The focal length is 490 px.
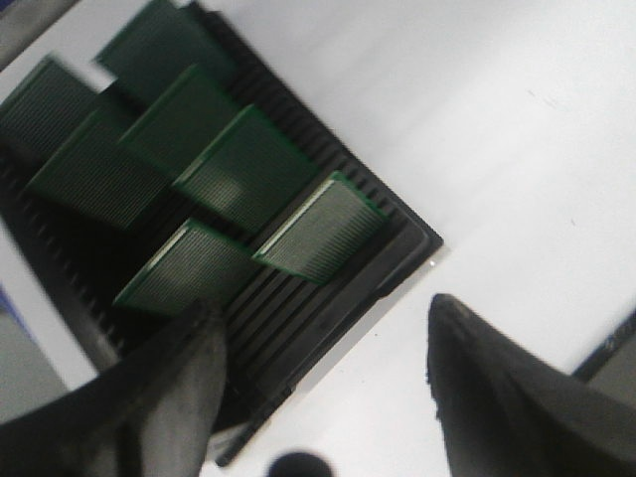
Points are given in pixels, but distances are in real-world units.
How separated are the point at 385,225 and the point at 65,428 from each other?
0.823 ft

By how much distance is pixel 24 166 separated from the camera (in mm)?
304

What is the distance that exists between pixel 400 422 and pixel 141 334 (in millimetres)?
165

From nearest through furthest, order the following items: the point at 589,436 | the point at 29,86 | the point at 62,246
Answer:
the point at 589,436, the point at 62,246, the point at 29,86

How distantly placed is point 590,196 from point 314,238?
18.1 cm

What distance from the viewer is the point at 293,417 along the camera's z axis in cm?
31.6

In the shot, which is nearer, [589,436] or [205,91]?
[589,436]

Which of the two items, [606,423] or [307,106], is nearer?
[606,423]

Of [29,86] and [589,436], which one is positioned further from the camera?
[29,86]

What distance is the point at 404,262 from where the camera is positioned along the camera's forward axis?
0.975ft

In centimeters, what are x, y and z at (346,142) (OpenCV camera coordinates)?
(2.0, -5.4, 35.6)

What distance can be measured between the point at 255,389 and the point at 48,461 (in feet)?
0.870

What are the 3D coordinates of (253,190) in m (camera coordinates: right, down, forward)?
(-0.040, -0.016, 0.299)

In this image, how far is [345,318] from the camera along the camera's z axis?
30.8 centimetres

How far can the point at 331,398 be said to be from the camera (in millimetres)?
314

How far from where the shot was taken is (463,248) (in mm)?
320

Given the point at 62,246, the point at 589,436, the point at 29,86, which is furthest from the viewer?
the point at 29,86

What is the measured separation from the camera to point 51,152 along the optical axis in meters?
0.320

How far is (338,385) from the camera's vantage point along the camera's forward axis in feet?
1.034

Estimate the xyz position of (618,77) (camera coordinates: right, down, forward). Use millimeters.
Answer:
(200, -93, 328)

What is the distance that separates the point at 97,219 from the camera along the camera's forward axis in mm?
329

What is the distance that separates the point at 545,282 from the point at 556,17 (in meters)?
0.189

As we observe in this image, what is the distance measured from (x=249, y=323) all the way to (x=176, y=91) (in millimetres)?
153
